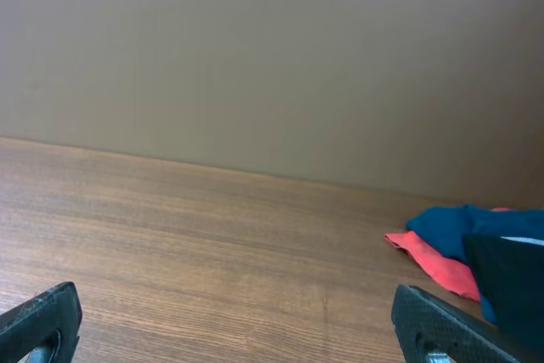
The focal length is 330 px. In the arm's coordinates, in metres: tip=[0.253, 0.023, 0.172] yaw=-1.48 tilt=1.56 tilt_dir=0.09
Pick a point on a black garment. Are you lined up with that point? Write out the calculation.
Black garment: pixel (521, 270)
Spot straight below the gripper: below the image
Gap right in the image ≈ 0.311 m
Gap up in the image ≈ 0.205 m
Image right, in the arm's axes = (cos(yaw), sin(yaw)) = (cos(-1.48), sin(-1.48)) = (0.091, -0.996)
Image up, in the arm's axes = (-sin(yaw), cos(yaw)) = (0.996, 0.091)
Move = gap right × image right + gap up × image up = 0.311 × (0.091, -0.996) + 0.205 × (0.996, 0.091) = (0.232, -0.291) m
Goal = tip + move = (0.253, 0.023) + (0.232, -0.291) = (0.485, -0.268) m
Length of the move = √(0.232² + (-0.291)²) = 0.372 m
Lined up (within 0.02 m)? 0.372 ≥ 0.02, so no
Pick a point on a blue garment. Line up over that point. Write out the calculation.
Blue garment: pixel (442, 223)
Spot straight below the gripper: below the image
Gap right in the image ≈ 0.287 m
Gap up in the image ≈ 0.310 m
Image right, in the arm's axes = (cos(yaw), sin(yaw)) = (cos(-1.48), sin(-1.48)) = (0.091, -0.996)
Image up, in the arm's axes = (-sin(yaw), cos(yaw)) = (0.996, 0.091)
Move = gap right × image right + gap up × image up = 0.287 × (0.091, -0.996) + 0.310 × (0.996, 0.091) = (0.335, -0.258) m
Goal = tip + move = (0.253, 0.023) + (0.335, -0.258) = (0.588, -0.235) m
Length of the move = √(0.335² + (-0.258)²) = 0.423 m
Lined up to begin with (within 0.02 m)? 0.423 ≥ 0.02, so no
